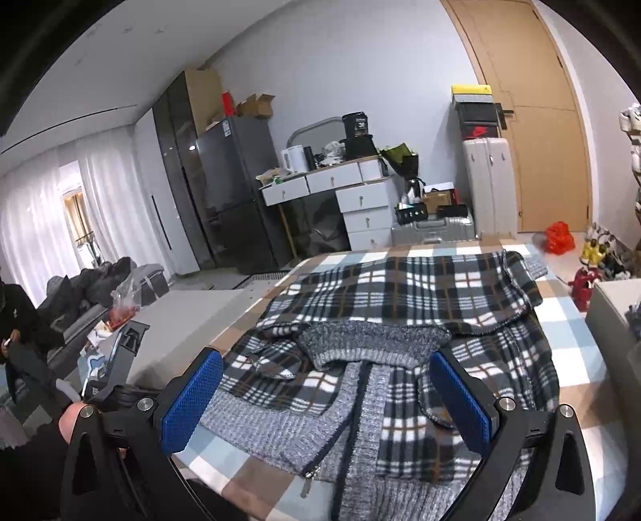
Pick the farther one: the surface at (346, 226) or the surface at (194, 406). Format: JSON Answer: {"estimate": "surface at (346, 226)"}
How far away does the surface at (142, 269) sit from the point where this was shot, in feet? Format: JSON Answer: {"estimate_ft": 4.7}
Which is closer to the camera if you compare the surface at (495, 294) and the surface at (267, 243)? Format: JSON Answer: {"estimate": "surface at (495, 294)"}
Which lies at a shorter distance from the camera: the surface at (394, 405) or the surface at (396, 191)? Format: JSON Answer: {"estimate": "surface at (394, 405)"}
Roughly how far is the surface at (346, 226) from the surface at (394, 405) in the actual scene, in feet? Format: JSON Answer: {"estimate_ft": 4.7}
